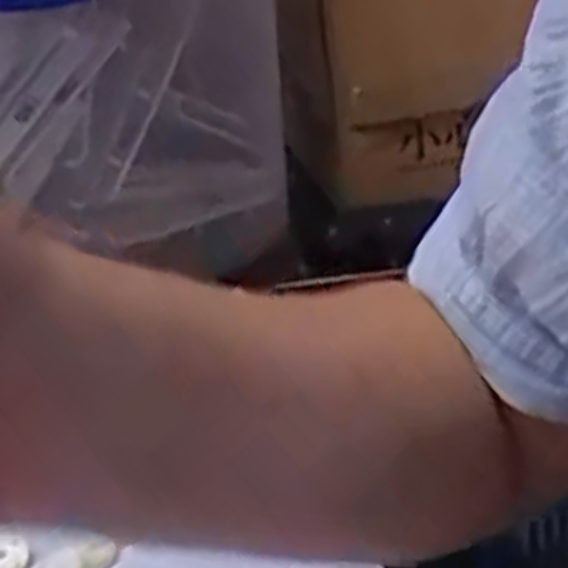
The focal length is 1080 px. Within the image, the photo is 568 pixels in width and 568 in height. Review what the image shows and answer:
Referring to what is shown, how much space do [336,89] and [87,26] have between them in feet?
0.669

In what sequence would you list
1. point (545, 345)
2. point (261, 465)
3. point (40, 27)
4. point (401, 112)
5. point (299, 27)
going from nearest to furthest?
point (261, 465) → point (545, 345) → point (40, 27) → point (299, 27) → point (401, 112)

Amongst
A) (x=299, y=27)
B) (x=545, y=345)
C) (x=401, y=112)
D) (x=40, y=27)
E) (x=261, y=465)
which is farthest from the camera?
(x=401, y=112)

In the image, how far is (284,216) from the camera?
0.776 meters

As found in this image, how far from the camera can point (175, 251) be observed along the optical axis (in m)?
0.718

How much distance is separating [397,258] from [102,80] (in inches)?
9.73

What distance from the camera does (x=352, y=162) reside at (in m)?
0.753

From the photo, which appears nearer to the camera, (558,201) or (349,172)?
(558,201)

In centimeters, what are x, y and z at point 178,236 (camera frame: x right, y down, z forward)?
(-7.1, -3.2, 72.3)

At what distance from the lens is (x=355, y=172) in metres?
0.754

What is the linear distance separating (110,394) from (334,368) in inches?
4.59

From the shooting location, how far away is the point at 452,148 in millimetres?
784

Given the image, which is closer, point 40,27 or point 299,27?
point 40,27

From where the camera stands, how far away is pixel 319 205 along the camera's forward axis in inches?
31.82

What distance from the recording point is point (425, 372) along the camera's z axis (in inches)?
13.60

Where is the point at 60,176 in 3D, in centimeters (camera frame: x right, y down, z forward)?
(-13.5, -6.5, 65.3)

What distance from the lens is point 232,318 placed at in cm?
29.3

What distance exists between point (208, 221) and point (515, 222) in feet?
1.449

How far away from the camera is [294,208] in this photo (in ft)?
2.561

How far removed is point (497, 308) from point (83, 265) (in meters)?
0.152

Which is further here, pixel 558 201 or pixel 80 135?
pixel 80 135

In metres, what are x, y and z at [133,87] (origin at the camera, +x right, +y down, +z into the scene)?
(-0.090, -0.117, 0.646)

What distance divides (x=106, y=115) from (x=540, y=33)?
0.377m
